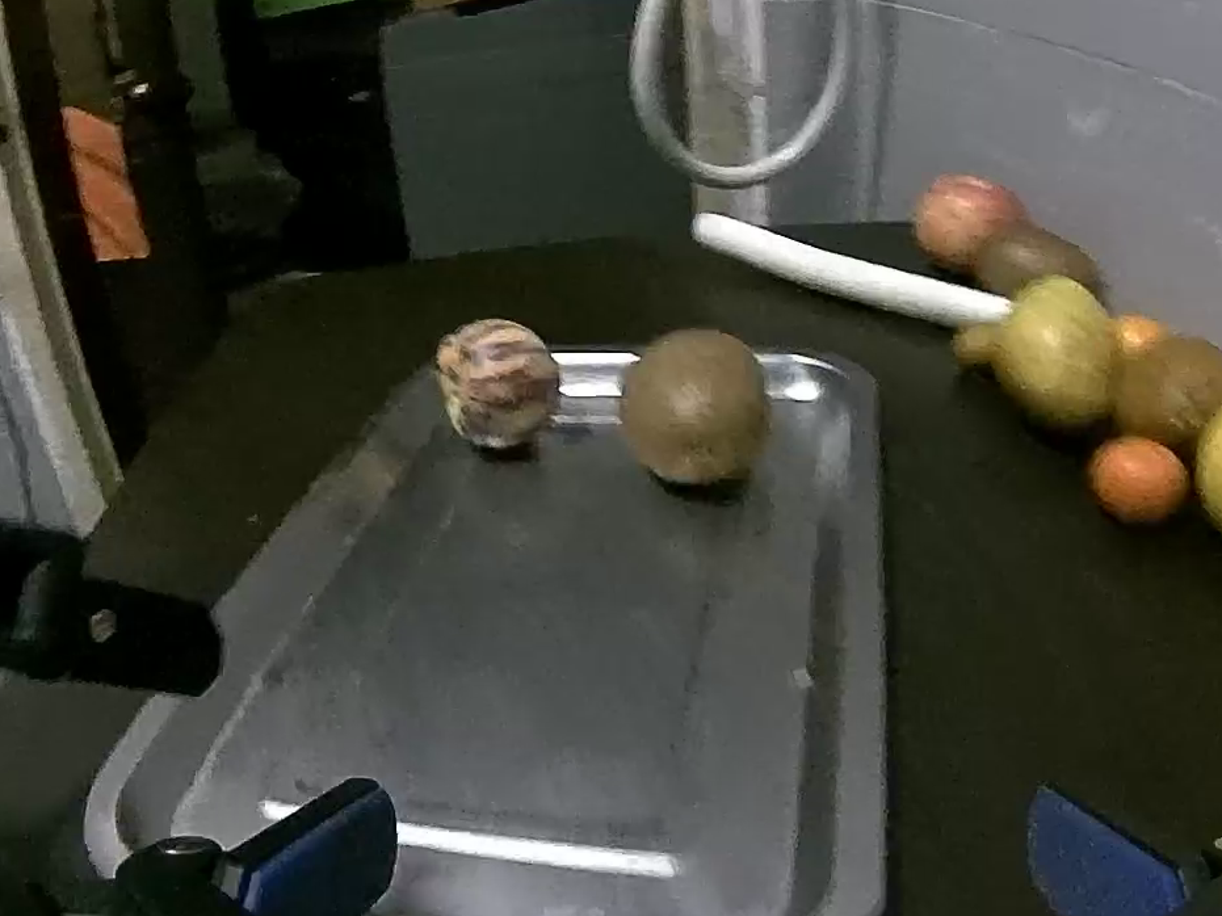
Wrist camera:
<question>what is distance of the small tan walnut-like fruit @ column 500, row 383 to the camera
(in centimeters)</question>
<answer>Somewhere near 36.4 centimeters.</answer>
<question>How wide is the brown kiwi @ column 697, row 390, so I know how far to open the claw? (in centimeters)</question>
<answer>Something like 5.4 centimeters.</answer>
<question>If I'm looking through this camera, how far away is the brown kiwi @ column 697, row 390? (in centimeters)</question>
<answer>Its depth is about 34.2 centimeters.</answer>
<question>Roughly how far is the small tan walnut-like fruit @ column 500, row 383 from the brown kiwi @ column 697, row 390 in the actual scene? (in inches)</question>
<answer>They're about 3.1 inches apart.</answer>
